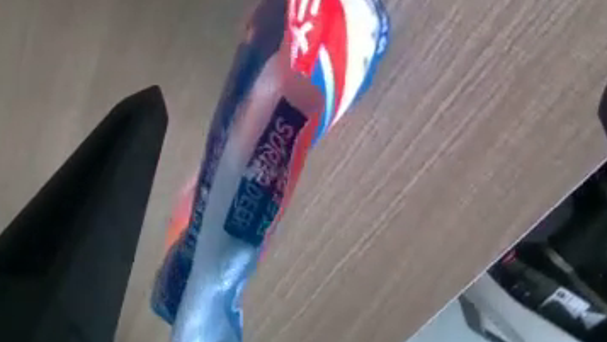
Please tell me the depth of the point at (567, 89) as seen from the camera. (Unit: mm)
About 242 millimeters from the camera.
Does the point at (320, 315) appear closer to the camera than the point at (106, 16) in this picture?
no
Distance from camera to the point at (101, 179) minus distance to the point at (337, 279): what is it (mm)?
-254 millimeters.
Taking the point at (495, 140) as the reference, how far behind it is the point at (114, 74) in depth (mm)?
The point at (114, 74) is 70 millimeters farther back.
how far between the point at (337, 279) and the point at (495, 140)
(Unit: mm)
Best guess: 137 millimeters.
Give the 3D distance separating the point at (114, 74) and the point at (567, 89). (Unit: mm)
roughly 251 millimeters
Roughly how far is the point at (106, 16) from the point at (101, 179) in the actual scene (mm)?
Just about 253 millimeters.
